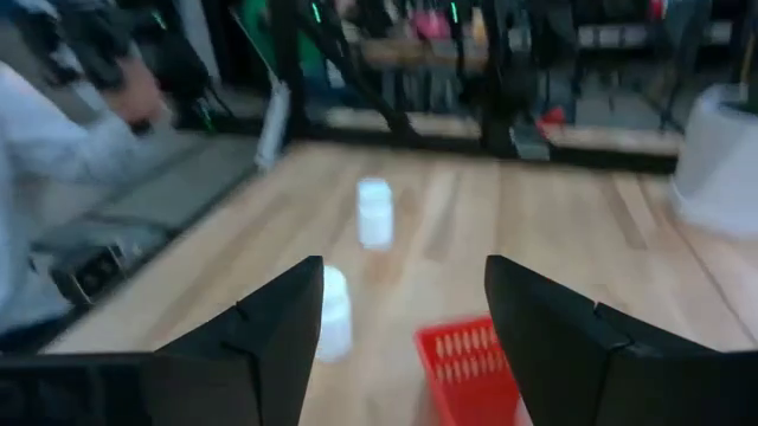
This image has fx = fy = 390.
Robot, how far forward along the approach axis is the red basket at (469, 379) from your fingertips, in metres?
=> 0.137 metres
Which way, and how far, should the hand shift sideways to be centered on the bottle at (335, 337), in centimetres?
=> Left: 4.4 centimetres
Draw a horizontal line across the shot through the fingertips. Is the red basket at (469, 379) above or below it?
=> Below
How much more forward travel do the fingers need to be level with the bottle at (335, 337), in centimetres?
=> 15.6 centimetres
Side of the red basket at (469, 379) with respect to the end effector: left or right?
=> Right
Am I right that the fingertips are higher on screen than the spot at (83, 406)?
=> Yes
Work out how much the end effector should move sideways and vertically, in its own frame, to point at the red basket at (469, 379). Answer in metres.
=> Right: 0.061 metres and down: 0.171 metres
